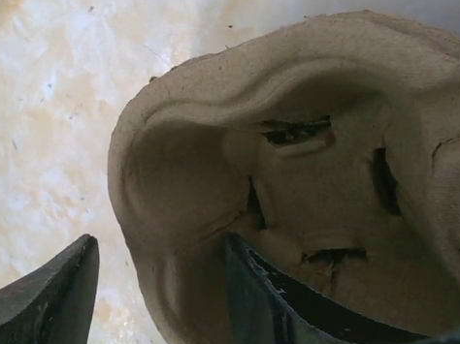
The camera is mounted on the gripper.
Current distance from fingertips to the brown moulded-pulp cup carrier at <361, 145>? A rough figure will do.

Something like 0.07 m.

